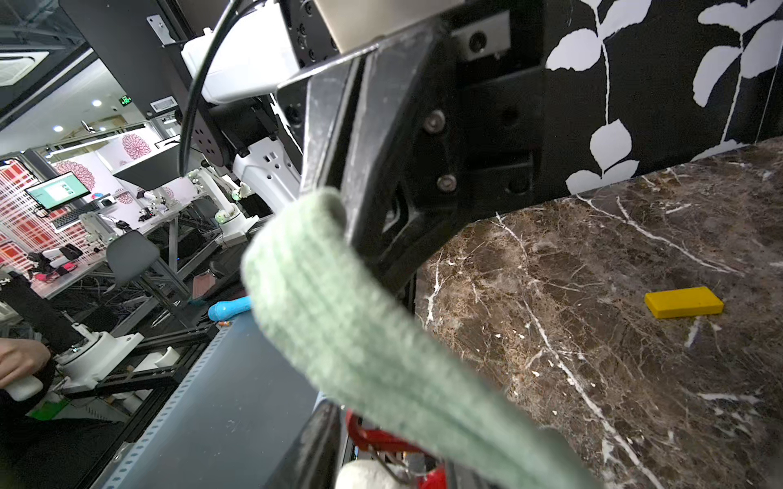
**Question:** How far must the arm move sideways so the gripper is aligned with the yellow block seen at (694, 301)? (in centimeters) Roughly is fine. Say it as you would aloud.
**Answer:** right by thirty-six centimetres

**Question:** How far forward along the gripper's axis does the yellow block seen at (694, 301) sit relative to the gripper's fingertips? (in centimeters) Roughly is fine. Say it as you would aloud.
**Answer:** twenty centimetres

